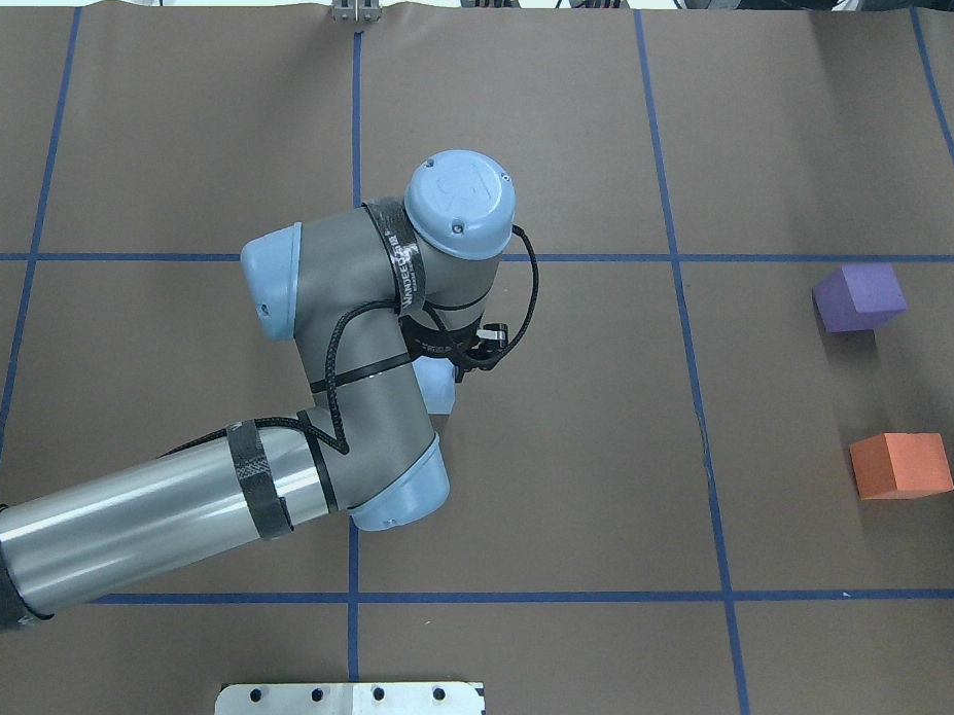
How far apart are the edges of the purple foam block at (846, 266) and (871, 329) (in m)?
0.09
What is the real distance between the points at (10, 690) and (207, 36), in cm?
84.9
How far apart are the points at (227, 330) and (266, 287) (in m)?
0.40
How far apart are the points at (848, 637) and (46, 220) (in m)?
1.03
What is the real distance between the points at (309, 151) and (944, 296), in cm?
81.9
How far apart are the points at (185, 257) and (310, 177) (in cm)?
19.2
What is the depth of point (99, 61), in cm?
98.7
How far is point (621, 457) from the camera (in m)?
0.82
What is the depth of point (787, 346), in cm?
86.3
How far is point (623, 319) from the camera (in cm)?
87.5
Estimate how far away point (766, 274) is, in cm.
89.5
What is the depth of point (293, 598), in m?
0.76
